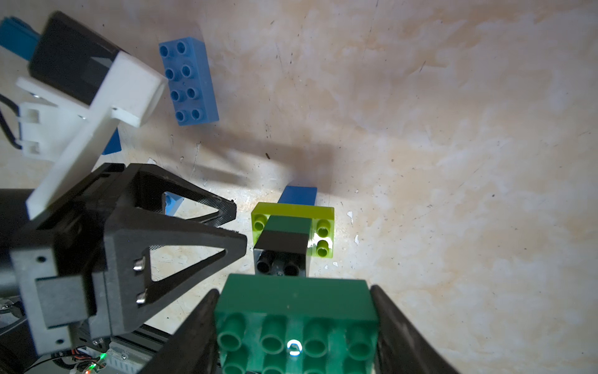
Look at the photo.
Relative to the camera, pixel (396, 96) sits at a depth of 17.1 cm.
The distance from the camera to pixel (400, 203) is 19.7 cm.
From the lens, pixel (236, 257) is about 15.4 cm away.
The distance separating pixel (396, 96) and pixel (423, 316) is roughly 22.0 cm.
